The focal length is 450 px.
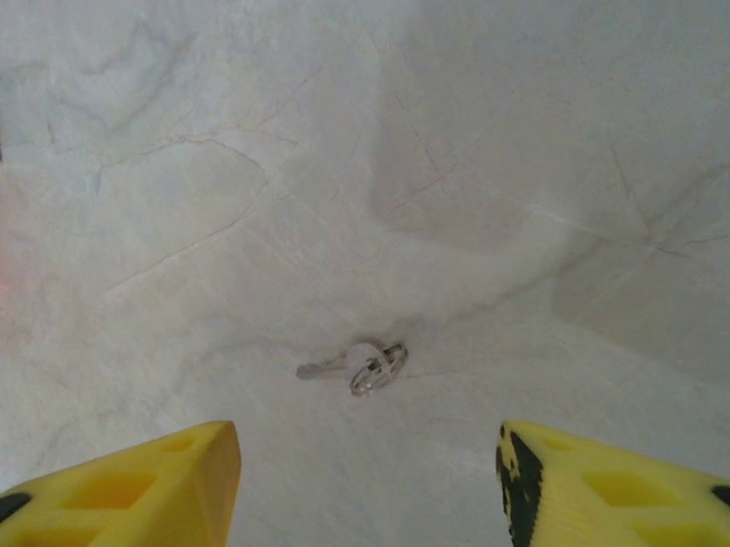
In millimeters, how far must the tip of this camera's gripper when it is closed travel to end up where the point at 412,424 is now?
55

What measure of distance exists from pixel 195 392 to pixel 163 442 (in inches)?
4.88

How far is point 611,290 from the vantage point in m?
0.11

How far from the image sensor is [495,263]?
0.12m

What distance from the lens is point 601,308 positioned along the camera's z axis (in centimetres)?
11.1

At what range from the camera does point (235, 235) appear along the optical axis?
0.552 ft

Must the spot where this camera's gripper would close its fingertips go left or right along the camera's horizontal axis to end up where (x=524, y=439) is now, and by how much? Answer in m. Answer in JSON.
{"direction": "right", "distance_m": 0.028}

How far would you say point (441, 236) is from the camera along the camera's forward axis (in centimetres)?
12.8

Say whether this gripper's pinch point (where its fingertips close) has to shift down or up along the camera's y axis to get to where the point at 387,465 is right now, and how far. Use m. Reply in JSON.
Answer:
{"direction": "down", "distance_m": 0.030}

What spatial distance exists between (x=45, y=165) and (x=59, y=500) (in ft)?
0.72

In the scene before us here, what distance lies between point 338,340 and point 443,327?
0.126 feet

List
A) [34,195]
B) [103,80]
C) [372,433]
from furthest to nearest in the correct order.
[34,195]
[103,80]
[372,433]

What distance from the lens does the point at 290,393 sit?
169mm

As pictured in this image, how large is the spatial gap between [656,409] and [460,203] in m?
0.07

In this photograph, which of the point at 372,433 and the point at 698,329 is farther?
the point at 372,433

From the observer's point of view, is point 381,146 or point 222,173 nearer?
point 381,146

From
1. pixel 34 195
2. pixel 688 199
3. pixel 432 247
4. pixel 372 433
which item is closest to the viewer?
pixel 688 199

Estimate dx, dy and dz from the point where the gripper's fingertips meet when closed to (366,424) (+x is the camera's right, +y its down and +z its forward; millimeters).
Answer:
(1, 16, 61)

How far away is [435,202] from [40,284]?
235mm

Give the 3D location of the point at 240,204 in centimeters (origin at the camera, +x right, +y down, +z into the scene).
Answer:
(-4.4, -2.6, 16.4)

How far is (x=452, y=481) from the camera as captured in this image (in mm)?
141

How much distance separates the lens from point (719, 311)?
9.9 cm

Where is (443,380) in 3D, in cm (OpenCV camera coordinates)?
(2.5, 3.2, 13.6)

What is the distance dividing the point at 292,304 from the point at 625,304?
4.05 inches

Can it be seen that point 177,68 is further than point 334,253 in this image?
Yes

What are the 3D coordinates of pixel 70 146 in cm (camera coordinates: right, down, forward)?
(-13.8, -6.1, 21.1)

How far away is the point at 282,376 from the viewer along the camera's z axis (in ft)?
0.55
